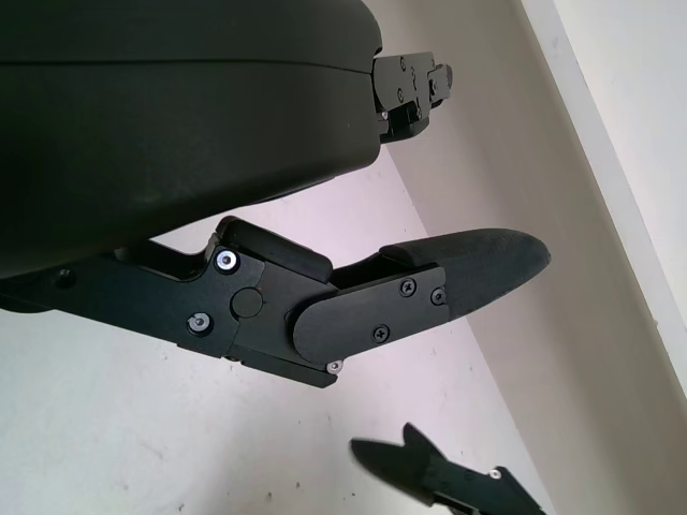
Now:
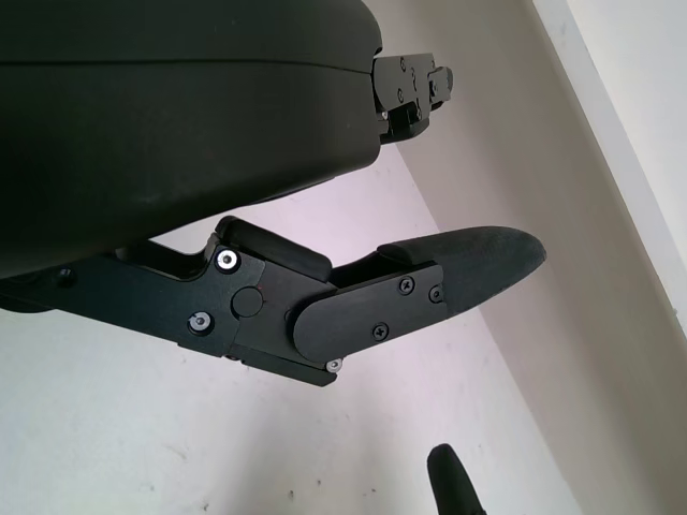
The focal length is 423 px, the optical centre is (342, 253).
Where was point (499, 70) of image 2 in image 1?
[491, 79]
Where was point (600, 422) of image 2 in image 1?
[582, 430]
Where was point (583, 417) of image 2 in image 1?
[565, 426]
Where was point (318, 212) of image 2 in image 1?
[307, 215]
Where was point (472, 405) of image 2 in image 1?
[456, 411]
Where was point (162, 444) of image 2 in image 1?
[139, 443]
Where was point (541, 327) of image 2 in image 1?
[526, 335]
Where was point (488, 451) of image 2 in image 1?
[471, 457]
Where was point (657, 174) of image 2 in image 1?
[642, 187]
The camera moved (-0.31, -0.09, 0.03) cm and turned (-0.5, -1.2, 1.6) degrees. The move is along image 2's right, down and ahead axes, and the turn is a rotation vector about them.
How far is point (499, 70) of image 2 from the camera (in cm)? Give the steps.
Same point in image 1: (491, 79)
Lens distortion: small
Without the rotation = (491, 79) rotated by (0.5, 1.2, -1.6) degrees = (497, 69)
Disparity in x = 497 - 499 = -2 px, too small to triangulate
Depth ≈ 49.9 cm
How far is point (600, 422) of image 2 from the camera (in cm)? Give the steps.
Same point in image 1: (582, 430)
Lens distortion: small
Without the rotation = (582, 430) rotated by (0.5, 1.2, -1.6) degrees = (598, 421)
Disparity in x = 598 - 600 = -2 px, too small to triangulate
Depth ≈ 61.6 cm
